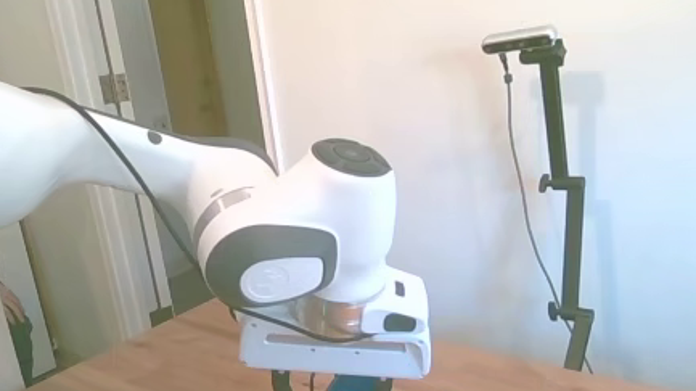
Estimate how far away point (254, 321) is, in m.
0.622
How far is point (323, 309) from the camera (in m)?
0.576
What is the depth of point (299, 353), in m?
0.644
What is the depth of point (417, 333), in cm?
60.9
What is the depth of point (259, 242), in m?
0.491
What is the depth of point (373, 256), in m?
0.548
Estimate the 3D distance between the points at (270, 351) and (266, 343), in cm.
1.2
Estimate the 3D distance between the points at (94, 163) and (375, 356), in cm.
32.7
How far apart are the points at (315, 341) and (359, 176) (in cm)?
20.8
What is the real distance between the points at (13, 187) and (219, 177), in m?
0.183
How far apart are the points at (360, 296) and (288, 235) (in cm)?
10.9
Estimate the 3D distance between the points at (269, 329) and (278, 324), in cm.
1.2
